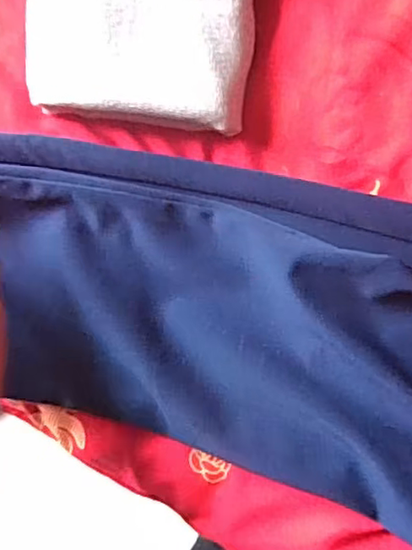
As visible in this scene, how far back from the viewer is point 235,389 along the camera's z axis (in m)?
0.40

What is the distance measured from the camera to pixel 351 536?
0.39 metres

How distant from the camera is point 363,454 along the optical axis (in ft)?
1.22

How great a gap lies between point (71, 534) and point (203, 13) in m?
1.06

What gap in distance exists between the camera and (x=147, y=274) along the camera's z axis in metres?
0.42

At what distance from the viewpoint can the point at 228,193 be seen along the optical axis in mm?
417

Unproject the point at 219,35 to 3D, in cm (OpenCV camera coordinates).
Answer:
(0.9, -15.7, 38.4)

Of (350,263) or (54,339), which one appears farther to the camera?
(54,339)

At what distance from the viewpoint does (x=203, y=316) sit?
416 mm

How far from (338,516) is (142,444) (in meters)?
0.14

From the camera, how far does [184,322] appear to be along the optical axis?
41.8 centimetres

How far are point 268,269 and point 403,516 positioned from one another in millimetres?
171

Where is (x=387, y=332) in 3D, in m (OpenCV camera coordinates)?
(0.117, 0.036, 0.377)

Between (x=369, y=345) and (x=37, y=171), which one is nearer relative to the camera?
(x=369, y=345)

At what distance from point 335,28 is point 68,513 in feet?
3.46

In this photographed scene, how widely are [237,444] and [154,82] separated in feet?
0.80

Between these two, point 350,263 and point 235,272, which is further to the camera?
point 235,272

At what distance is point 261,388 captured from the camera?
15.64 inches

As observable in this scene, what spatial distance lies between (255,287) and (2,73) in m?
0.24

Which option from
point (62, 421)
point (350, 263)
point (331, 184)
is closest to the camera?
point (350, 263)

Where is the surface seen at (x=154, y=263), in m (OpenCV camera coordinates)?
(-0.035, -0.009, 0.423)

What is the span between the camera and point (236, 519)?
0.41 meters

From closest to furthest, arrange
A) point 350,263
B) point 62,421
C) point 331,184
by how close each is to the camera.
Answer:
point 350,263 < point 331,184 < point 62,421
